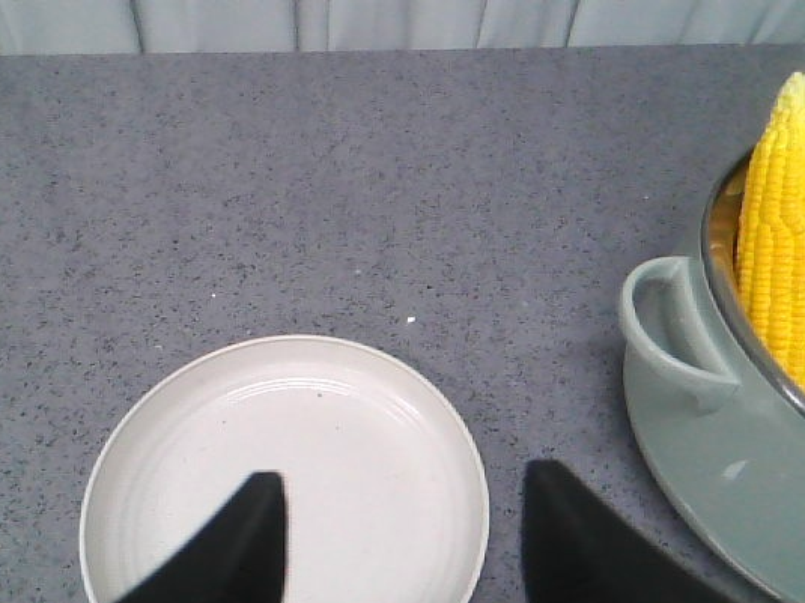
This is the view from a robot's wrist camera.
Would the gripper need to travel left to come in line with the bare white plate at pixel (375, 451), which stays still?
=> Yes
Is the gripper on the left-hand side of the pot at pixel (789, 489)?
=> Yes
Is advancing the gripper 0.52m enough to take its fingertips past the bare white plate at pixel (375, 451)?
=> Yes
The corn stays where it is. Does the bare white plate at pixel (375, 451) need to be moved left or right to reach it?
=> Right
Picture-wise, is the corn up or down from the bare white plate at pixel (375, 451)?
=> Up
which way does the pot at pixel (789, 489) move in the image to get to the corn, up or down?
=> Up
